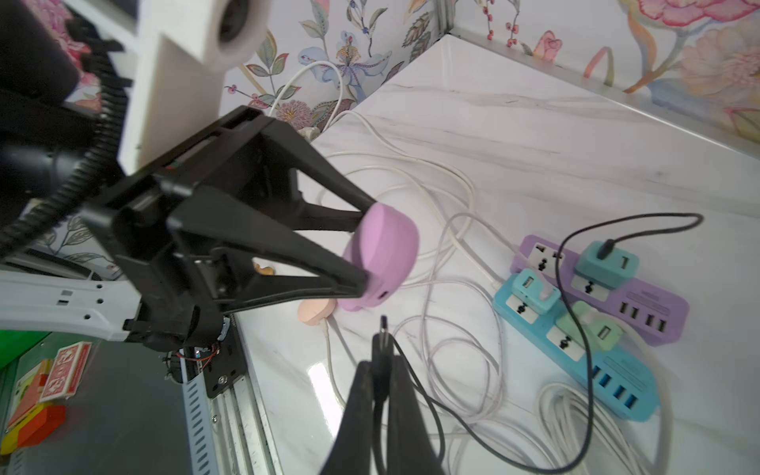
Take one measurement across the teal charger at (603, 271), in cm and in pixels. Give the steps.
Real size ≈ 4.2 cm
Edges: (598, 285), (615, 248)
Apparent size = √((615 - 598)² + (285 - 248)²) = 41 px
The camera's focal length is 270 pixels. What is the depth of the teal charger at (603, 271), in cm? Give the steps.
Distance from the camera = focal length × real size / apparent size = 270 × 4.2 / 41 = 27.7 cm
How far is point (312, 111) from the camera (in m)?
0.659
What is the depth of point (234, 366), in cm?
42.3
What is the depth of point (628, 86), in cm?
43.6
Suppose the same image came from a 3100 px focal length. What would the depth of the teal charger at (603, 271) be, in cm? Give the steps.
Distance from the camera = focal length × real size / apparent size = 3100 × 4.2 / 41 = 317.6 cm
